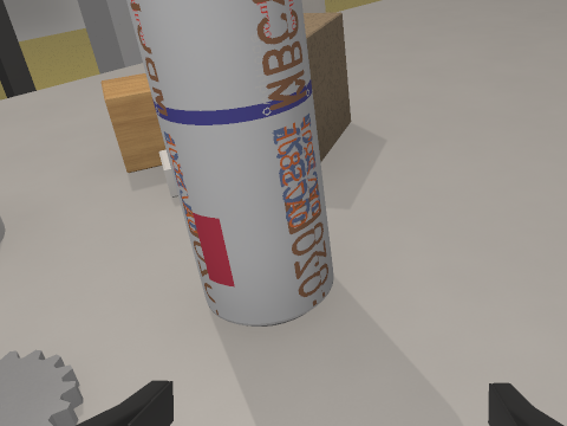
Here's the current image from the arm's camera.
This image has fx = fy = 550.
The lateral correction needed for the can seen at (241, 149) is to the left.
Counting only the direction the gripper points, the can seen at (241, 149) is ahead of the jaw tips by 2.3 cm.
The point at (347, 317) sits 6.2 cm from the gripper's fingertips.
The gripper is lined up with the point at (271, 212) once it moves 2.2 cm to the left and 5.1 cm up.
